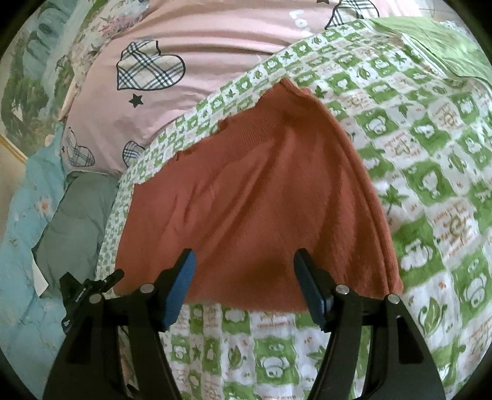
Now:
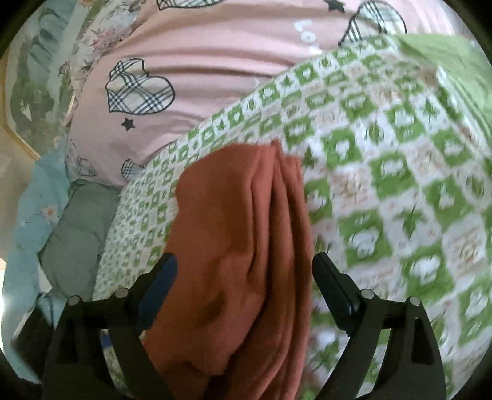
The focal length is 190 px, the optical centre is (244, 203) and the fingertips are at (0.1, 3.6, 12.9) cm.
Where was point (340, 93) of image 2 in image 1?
[332, 55]
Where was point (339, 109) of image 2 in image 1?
[334, 63]
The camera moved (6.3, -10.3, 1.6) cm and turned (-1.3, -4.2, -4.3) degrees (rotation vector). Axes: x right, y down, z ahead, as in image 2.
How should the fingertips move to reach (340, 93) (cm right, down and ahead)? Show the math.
In image 1: (332, 55)
Lens distortion: too large to triangulate
Estimated depth ≈ 19.2 cm
Right of the camera ≈ 12.4 cm
Down from the camera ≈ -14.2 cm
From the fingertips = (right, down, depth) - fingertips = (12.4, -14.2, 19.2) - (0.1, 3.6, 12.9) = (12.3, -17.8, 6.3) cm
Between the fingers? no
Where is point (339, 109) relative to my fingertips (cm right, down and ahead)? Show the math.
In image 1: (334, 63)
Lens distortion: too large to triangulate
Estimated depth ≈ 18.2 cm
Right of the camera ≈ 11.2 cm
Down from the camera ≈ -11.0 cm
From the fingertips = (right, down, depth) - fingertips = (11.2, -11.0, 18.2) - (0.1, 3.6, 12.9) = (11.1, -14.6, 5.3) cm
Between the fingers? no
